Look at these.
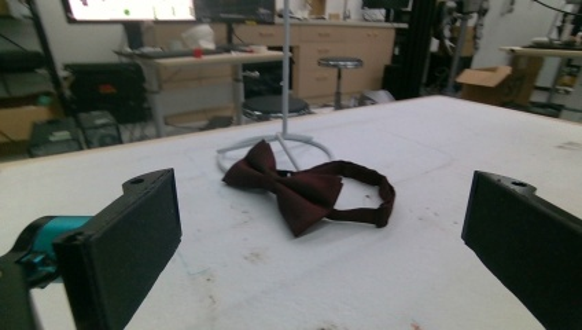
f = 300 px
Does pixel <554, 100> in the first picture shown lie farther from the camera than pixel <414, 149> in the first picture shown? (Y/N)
Y

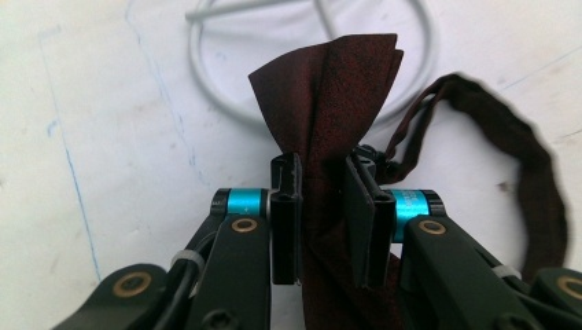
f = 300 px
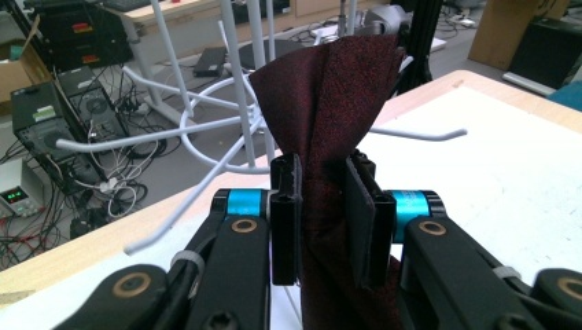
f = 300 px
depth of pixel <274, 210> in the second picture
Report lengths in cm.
7.2 centimeters

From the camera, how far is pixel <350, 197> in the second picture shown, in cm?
8.4 centimeters

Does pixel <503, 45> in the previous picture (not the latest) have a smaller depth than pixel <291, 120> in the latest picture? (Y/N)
N

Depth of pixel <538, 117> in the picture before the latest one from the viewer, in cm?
14.2 centimeters

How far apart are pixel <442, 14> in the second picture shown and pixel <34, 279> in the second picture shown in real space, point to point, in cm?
23.9 centimeters

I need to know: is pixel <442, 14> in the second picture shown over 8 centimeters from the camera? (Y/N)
Y

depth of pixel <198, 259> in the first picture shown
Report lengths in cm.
19.7 centimeters

